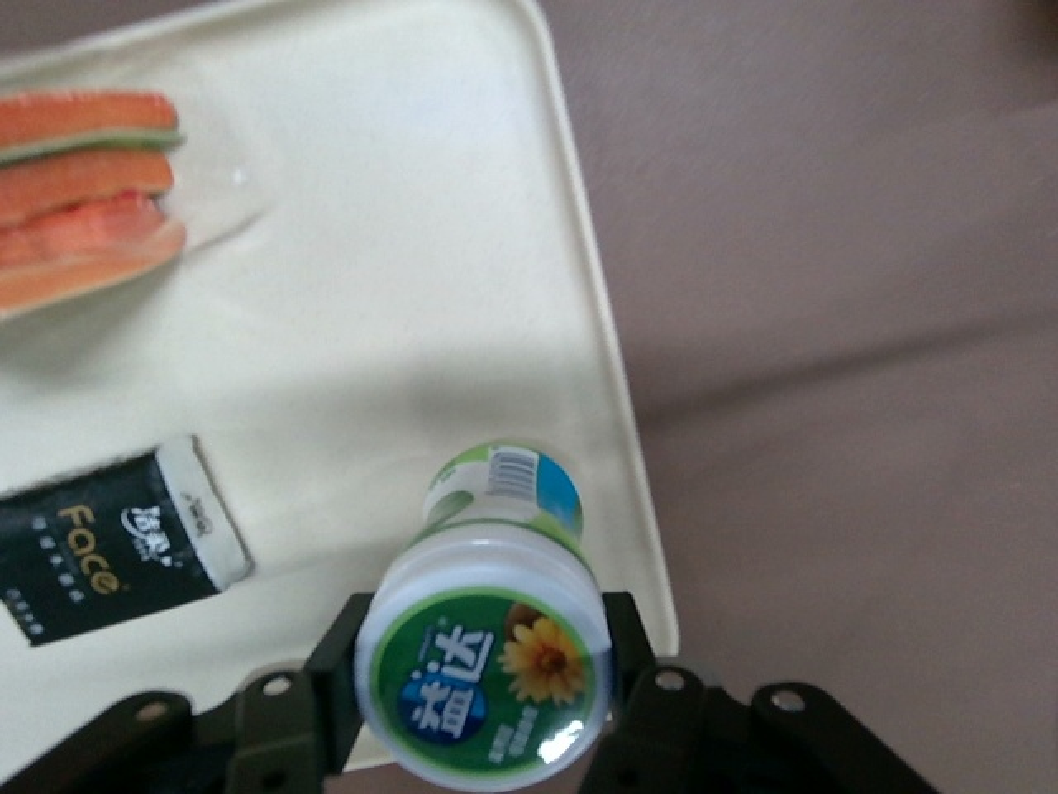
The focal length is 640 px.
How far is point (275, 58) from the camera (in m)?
0.199
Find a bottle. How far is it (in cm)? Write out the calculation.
Position in the image: (483, 677)
Edge pixels: (357, 642), (601, 599)
Apparent size = √((601 - 357)² + (642 - 599)²) = 248 px
Actual size ≈ 4.9 cm
Depth = focal length · actual size / apparent size = 640 · 4.9 / 248 = 12.6 cm
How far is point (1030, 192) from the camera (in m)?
0.208
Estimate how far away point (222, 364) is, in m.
0.222
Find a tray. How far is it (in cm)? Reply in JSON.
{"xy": [384, 305], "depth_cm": 21.7}
